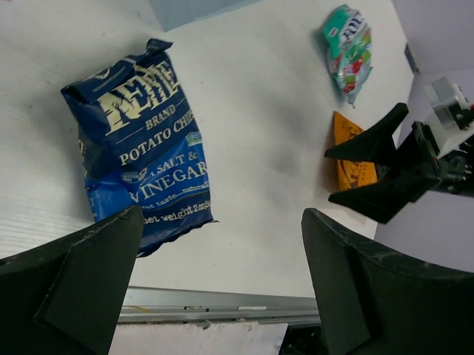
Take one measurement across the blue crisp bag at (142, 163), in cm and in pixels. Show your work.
Physical size ≈ 15.2 cm
Opposite edges: (111, 66), (168, 241)
Size in the image = √((168 − 111)² + (241 − 66)²) = 184 px
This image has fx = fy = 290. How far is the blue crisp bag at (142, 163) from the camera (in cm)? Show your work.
Distance = focal length × physical size / size in the image = 290 × 15.2 / 184 = 24.0 cm
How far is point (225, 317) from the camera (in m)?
0.43
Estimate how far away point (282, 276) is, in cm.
50.9
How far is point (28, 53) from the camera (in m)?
0.23
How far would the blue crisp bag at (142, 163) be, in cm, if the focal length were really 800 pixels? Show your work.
Distance = focal length × physical size / size in the image = 800 × 15.2 / 184 = 66.1 cm
